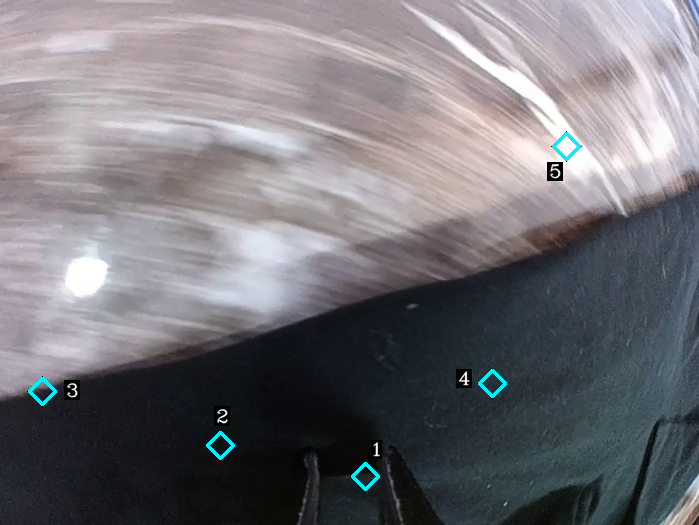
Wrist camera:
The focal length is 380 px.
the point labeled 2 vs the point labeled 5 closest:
the point labeled 2
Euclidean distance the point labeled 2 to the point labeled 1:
4.3 cm
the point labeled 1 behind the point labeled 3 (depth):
2.6 cm
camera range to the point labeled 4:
11.1 cm
